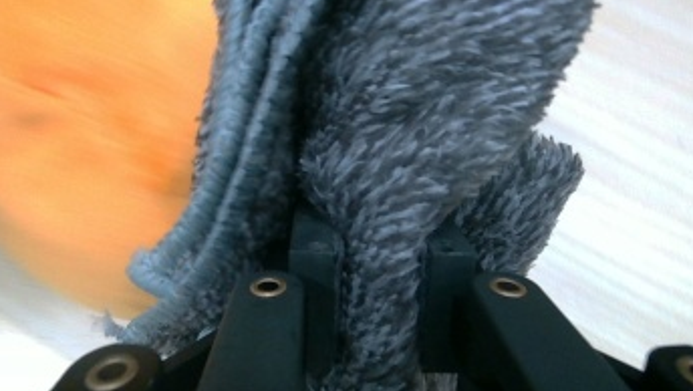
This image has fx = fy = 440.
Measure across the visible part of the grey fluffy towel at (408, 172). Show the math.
Actual size ≈ 7.0 cm
Endpoints: (207, 107), (554, 219)
Apparent size = √((554 - 207)² + (219 - 107)²) = 365 px
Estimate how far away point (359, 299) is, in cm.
7.6
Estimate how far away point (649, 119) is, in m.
0.21
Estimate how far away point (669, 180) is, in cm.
20.2
